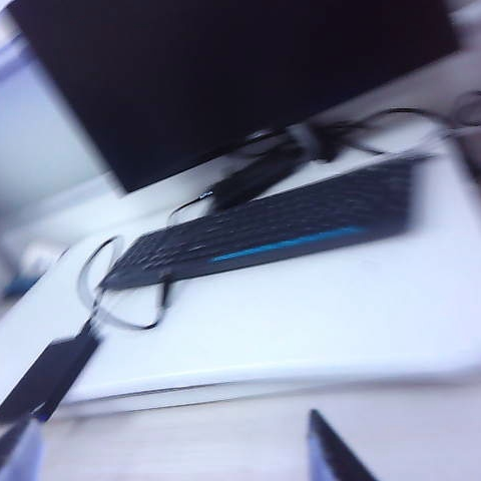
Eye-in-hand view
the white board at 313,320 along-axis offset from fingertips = 240 millimeters.
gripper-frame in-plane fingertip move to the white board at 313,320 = Right by 85 millimeters, down by 185 millimeters.
